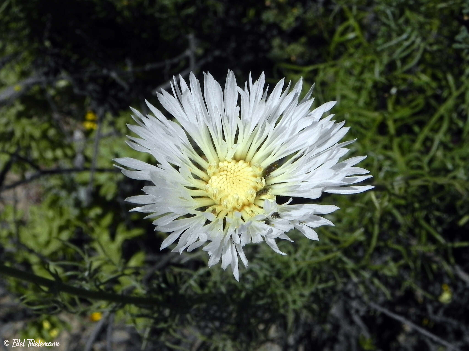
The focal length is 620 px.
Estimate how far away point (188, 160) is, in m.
0.147
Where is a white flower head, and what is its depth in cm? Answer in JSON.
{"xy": [238, 164], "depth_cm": 15.5}
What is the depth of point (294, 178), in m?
0.143
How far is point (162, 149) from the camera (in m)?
0.143
